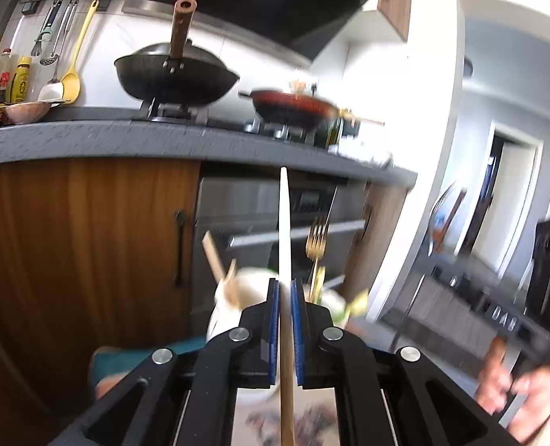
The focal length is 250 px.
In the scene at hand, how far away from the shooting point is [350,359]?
65 mm

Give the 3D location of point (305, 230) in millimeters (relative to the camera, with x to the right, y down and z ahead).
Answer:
(71, 18, 576)

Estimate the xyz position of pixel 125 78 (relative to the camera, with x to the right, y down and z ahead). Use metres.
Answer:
(-0.358, -0.347, 0.433)

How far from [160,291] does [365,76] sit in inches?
55.76

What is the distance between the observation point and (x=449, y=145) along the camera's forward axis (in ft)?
3.24

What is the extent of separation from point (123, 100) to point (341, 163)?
745 millimetres

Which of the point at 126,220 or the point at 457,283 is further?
the point at 126,220

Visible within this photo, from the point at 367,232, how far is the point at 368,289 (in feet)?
1.55

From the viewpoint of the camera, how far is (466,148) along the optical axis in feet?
8.43

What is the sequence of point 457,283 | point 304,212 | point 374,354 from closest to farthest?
point 374,354 → point 457,283 → point 304,212

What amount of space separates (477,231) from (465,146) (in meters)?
1.52

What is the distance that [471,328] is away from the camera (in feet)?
4.22

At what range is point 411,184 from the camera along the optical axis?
1.02 meters

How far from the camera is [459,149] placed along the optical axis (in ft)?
8.65

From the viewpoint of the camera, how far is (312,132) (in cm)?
84.3

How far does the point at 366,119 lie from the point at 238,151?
69.3 centimetres

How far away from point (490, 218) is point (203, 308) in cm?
431.8

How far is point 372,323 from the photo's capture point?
1231 mm

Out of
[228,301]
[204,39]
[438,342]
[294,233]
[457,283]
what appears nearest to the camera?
[457,283]

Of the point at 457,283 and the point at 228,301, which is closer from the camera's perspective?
the point at 457,283

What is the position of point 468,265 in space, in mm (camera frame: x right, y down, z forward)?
(2618, 561, 2540)

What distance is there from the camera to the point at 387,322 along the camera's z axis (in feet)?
4.13

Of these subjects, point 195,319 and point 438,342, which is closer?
point 195,319
